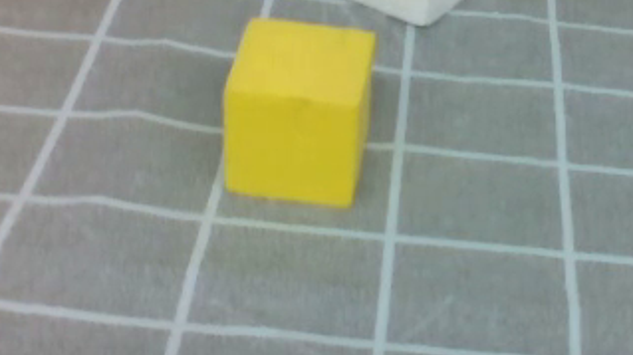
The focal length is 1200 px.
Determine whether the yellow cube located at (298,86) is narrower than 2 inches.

yes

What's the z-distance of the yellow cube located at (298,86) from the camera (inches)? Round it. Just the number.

12

